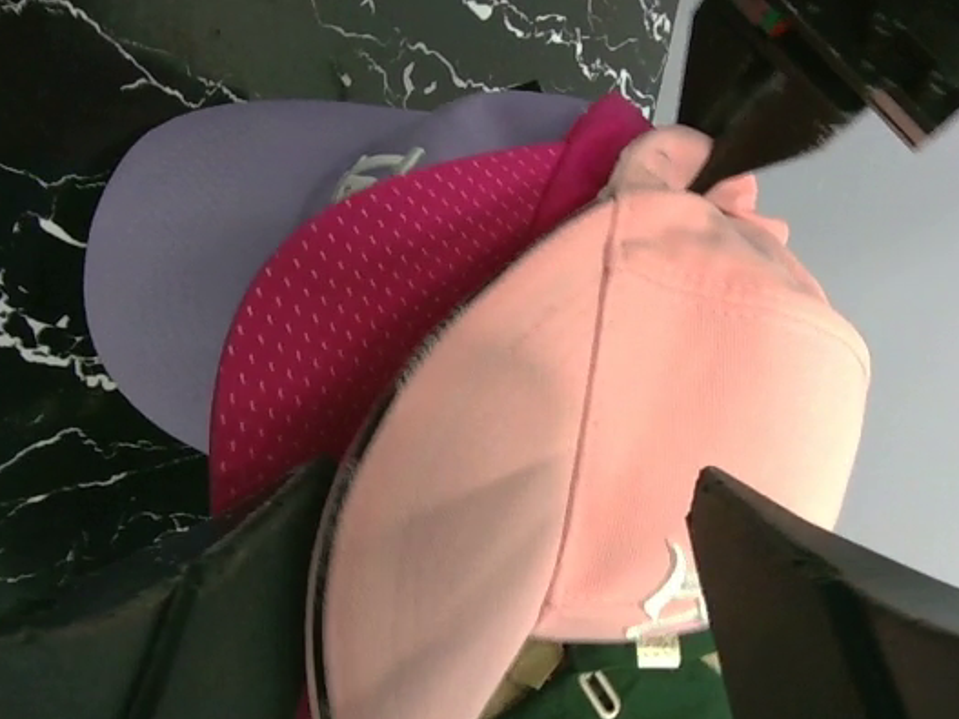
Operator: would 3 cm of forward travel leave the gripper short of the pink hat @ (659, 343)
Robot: Yes.
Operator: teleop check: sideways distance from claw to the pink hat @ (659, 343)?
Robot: Right by 3.8 cm.
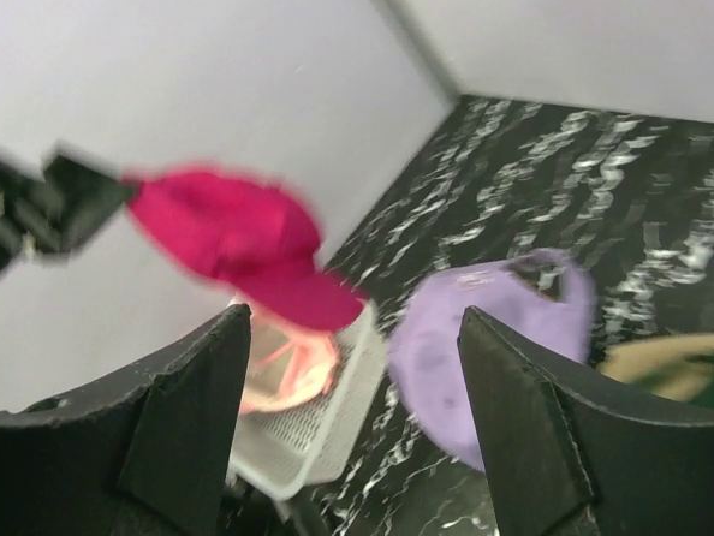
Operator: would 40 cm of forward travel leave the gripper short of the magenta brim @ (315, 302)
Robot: No.
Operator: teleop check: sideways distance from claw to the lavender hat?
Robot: Right by 13.3 cm.
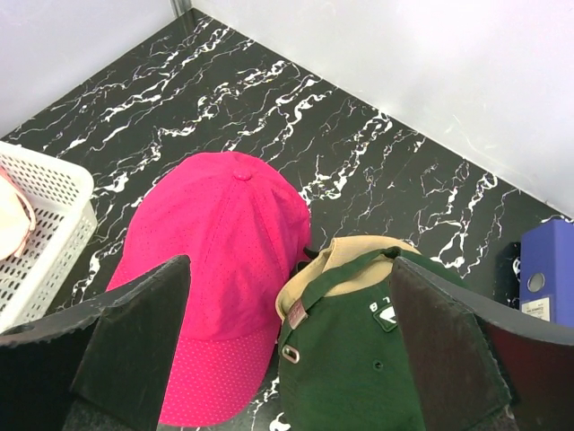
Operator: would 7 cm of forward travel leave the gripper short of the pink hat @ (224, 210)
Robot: Yes.
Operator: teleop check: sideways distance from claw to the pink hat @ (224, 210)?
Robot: Left by 5.0 cm.
